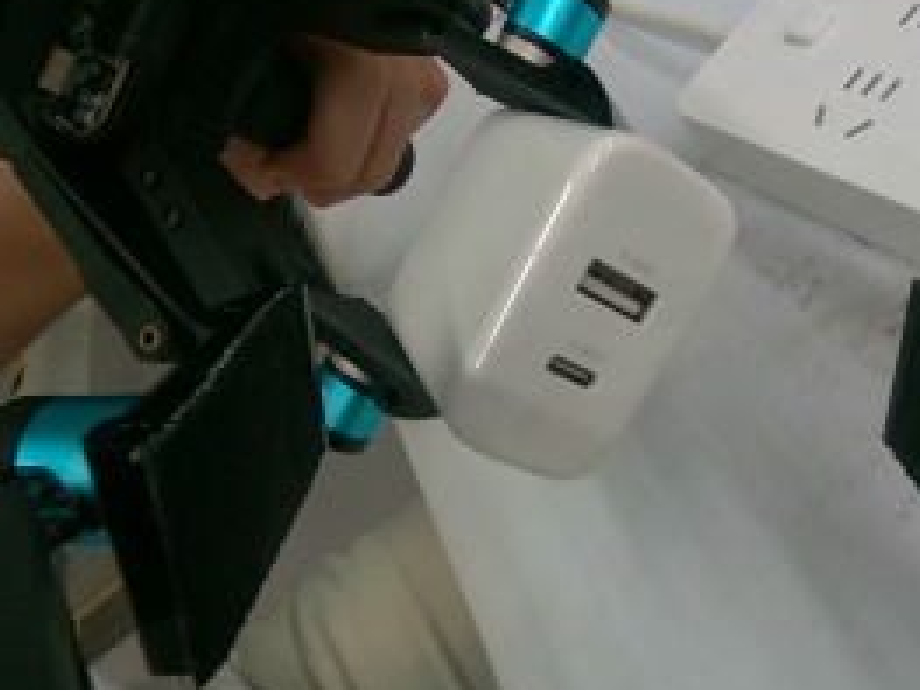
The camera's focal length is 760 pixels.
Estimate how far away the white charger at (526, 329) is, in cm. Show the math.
Physical span ≈ 4.7 cm
Edge pixels: (465, 443), (631, 135)
Apparent span = √((631 - 465)² + (443 - 135)²) = 350 px
Distance from the camera = focal length × physical span / apparent span = 760 × 4.7 / 350 = 10.2 cm
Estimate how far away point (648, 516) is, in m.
0.227
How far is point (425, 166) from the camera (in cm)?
37.8
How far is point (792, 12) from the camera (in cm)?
24.6
